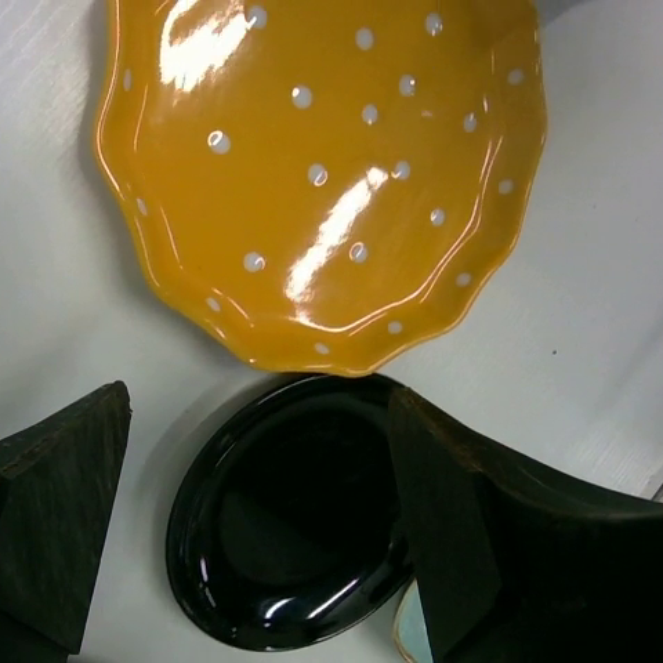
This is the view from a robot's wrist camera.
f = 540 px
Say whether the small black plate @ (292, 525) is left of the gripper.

no

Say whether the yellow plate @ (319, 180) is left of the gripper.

no

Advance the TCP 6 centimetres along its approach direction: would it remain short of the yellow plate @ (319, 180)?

yes

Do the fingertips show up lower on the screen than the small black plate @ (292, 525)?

no

